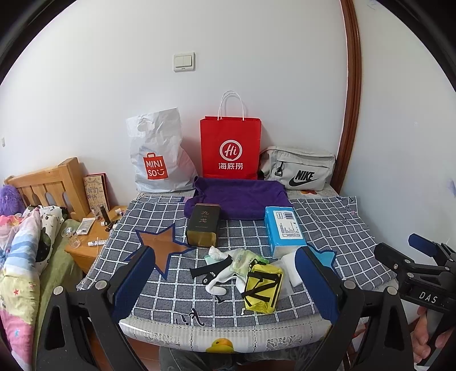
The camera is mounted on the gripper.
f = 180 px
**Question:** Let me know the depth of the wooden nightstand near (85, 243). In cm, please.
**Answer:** The camera is 62.3 cm from the wooden nightstand near (85, 243).

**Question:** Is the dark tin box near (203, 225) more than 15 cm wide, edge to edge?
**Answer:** No

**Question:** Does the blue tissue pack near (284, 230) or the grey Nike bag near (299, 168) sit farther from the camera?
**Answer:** The grey Nike bag.

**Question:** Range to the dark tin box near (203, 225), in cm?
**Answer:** I'd say 44.3 cm.

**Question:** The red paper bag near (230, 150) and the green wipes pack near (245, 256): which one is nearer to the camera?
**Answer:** I'd say the green wipes pack.

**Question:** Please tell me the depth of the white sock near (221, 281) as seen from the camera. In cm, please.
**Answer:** It's roughly 35.6 cm from the lens.

